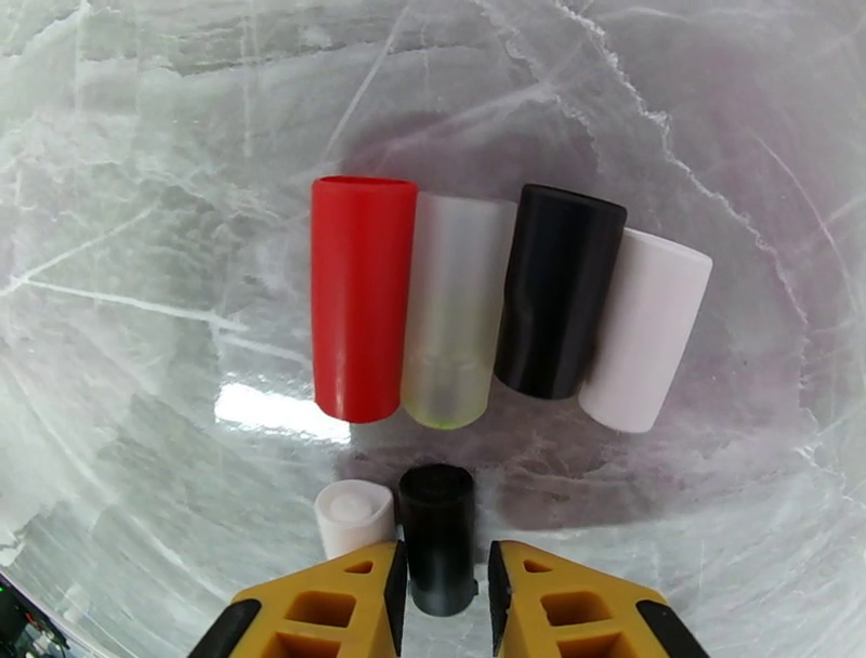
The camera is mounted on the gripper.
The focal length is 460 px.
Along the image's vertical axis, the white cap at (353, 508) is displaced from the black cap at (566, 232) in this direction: down.
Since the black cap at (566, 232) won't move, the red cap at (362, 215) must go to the right in the image to meet it.
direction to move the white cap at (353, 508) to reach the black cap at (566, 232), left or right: right
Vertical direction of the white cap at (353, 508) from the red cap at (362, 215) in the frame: down
